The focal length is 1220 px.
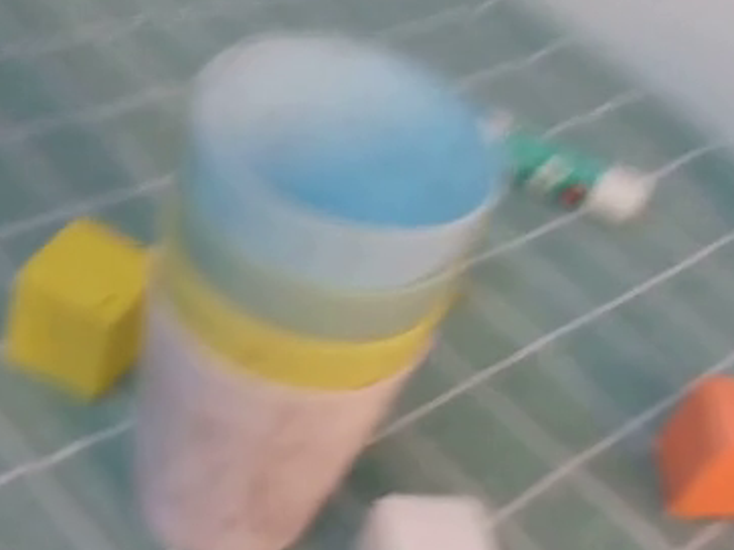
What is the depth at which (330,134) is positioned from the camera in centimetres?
31.4

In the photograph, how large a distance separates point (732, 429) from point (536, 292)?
0.114 metres

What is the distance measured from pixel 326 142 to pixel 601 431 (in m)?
0.196

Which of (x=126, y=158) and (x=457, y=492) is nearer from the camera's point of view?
(x=457, y=492)

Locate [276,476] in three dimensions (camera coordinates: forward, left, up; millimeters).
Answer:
(336, 25, -56)

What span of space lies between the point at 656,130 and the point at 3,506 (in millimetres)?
412

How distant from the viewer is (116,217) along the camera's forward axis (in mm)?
463

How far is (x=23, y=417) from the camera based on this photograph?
37.9 centimetres

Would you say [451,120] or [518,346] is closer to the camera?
[451,120]

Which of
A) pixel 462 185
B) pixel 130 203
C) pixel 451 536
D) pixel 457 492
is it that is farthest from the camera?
pixel 130 203

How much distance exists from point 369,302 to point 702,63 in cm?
42.9

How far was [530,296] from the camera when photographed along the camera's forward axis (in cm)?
50.5

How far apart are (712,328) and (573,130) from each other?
0.138 m

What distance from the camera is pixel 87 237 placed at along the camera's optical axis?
39.3 centimetres

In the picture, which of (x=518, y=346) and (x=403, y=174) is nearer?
(x=403, y=174)

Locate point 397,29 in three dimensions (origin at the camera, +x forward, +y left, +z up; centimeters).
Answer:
(64.4, -1.5, 12.7)

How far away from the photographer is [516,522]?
41.0 cm

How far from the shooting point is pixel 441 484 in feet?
1.350

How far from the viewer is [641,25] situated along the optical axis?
676 mm

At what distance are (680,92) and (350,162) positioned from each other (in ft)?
1.311

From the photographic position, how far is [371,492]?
1.308ft

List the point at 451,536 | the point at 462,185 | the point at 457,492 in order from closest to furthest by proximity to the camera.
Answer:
the point at 462,185, the point at 451,536, the point at 457,492

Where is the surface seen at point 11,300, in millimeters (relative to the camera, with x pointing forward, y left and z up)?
(415, 122, -9)
